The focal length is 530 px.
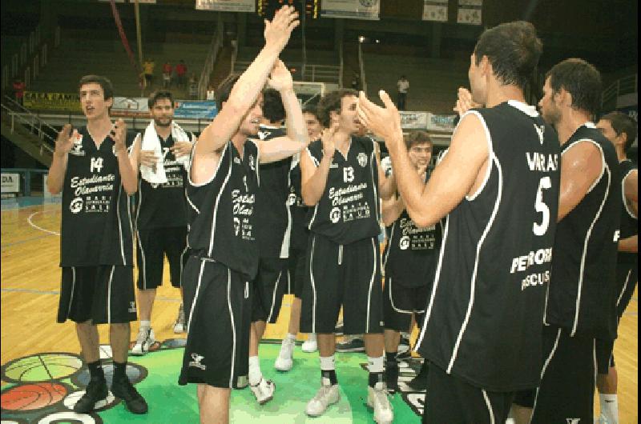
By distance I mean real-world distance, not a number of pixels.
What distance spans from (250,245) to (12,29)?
29.2 m

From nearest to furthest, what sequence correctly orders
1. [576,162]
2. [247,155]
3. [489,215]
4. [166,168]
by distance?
[489,215] < [576,162] < [247,155] < [166,168]

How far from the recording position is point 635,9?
20.9 m

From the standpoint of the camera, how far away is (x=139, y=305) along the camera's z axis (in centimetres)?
541

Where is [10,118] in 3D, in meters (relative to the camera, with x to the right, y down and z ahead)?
(-11.96, -3.64, 20.31)

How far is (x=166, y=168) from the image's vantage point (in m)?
5.35

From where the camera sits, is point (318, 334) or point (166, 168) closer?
point (318, 334)

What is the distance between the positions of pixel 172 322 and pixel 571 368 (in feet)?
15.3

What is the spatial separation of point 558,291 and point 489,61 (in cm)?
123

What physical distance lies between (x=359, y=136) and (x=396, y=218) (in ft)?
2.39

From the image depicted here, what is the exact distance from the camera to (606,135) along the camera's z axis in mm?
3859

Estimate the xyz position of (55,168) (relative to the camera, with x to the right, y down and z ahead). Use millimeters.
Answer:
(-1879, -310, 3732)

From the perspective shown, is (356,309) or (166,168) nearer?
(356,309)

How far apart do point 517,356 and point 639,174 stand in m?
2.04

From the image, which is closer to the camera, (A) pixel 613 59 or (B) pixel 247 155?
(B) pixel 247 155

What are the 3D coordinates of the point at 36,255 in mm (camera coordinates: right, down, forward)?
(-5113, 786, 9469)

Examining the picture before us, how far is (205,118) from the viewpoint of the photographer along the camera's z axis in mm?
19578

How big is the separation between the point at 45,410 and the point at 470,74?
3608 mm

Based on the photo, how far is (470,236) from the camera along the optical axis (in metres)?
1.92

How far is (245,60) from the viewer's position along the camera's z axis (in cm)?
2541

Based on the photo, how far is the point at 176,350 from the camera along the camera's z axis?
5051mm

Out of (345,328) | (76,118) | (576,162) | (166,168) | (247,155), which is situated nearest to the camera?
(576,162)

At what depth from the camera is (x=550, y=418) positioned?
2.49m
